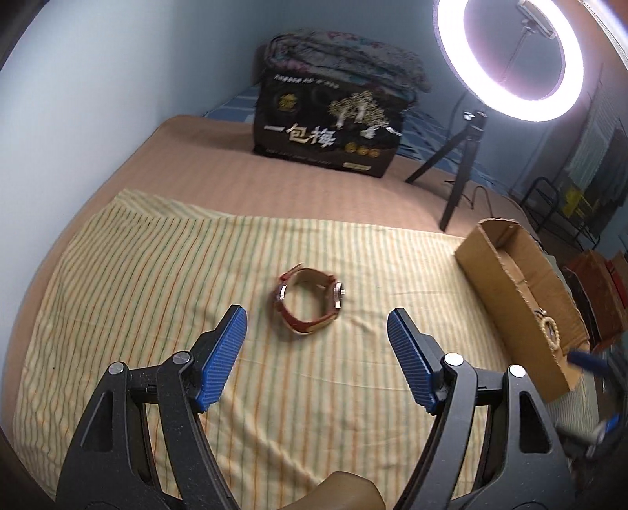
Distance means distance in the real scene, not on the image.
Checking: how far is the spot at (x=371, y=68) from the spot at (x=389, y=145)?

Estimated: 0.766 metres.

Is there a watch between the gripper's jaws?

Yes, there is.

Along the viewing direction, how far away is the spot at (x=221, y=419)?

0.131 metres.

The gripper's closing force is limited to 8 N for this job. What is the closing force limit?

The closing force limit is 8 N.

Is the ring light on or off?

It's on.

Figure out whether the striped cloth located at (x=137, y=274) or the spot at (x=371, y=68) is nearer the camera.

The striped cloth located at (x=137, y=274) is the nearer one.

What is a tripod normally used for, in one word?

Support

